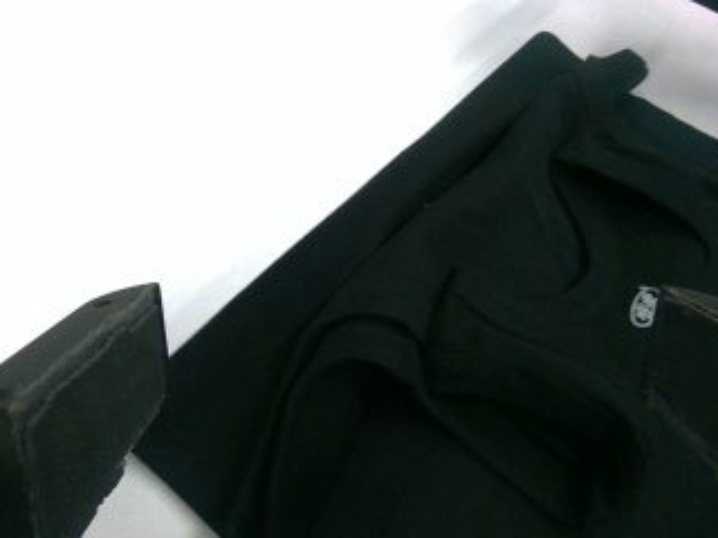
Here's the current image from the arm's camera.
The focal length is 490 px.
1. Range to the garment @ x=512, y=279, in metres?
Roughly 0.219 m.
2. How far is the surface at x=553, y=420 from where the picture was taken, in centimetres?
Roughly 16.9 cm.
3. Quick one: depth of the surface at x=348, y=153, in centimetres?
Roughly 25.7 cm.
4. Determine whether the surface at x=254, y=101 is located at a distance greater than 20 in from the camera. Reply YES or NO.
NO.
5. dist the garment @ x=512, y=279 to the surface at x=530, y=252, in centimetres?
Roughly 2.1 cm.
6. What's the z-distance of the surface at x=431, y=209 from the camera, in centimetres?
Roughly 20.0 cm.
